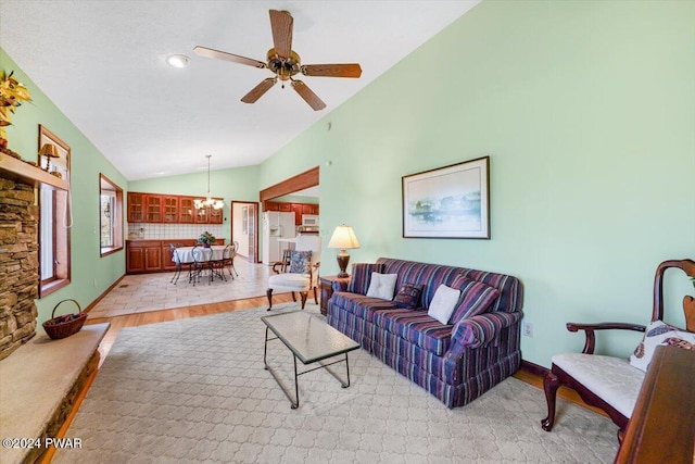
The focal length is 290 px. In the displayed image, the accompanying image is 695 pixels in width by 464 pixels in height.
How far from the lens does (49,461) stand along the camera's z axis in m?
1.58

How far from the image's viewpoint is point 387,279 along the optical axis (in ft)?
10.9

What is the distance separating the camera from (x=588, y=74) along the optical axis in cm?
215

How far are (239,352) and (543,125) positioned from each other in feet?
11.5

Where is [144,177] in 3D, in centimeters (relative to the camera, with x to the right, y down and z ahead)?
(-543, -146, 774)

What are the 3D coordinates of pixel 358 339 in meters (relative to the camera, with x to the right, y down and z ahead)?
(0.12, 1.13, 3.03)

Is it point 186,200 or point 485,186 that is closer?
point 485,186

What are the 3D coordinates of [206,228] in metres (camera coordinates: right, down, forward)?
(-4.33, -0.10, 8.88)

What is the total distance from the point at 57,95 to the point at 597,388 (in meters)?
5.00

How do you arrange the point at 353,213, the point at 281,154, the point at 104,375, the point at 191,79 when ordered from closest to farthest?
the point at 104,375 → the point at 191,79 → the point at 353,213 → the point at 281,154

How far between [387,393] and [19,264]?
3.12m

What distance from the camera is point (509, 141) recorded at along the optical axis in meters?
2.62

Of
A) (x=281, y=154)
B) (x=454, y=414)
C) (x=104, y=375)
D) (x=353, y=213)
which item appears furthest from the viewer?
(x=281, y=154)

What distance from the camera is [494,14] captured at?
2.70m

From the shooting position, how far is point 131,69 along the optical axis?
2684 millimetres

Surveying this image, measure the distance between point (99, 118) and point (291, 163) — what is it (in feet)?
12.0

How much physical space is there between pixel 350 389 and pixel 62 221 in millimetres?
3907

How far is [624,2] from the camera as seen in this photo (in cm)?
198

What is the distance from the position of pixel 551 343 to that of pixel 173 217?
29.8 feet

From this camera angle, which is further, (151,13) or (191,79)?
(191,79)

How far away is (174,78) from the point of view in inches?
119

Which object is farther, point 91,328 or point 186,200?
point 186,200

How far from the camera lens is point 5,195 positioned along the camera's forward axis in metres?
2.17
